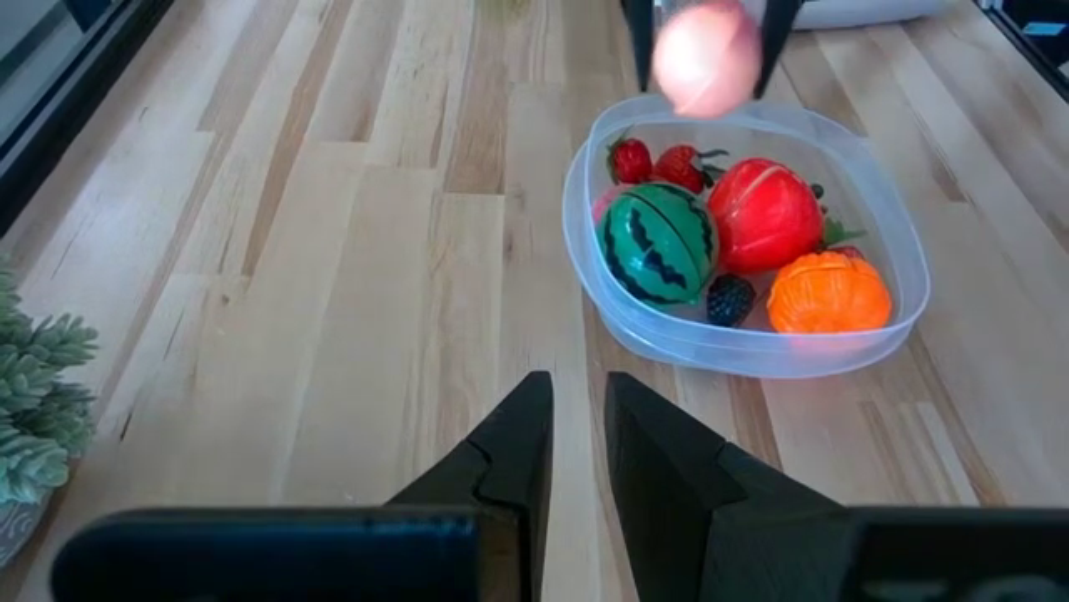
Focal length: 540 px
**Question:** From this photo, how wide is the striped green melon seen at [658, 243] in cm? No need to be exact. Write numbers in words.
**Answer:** five centimetres

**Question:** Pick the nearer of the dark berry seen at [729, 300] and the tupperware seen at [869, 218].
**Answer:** the dark berry

